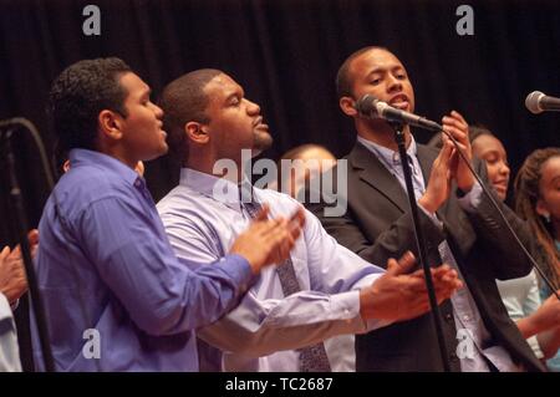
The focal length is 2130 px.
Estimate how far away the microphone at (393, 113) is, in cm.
550.8
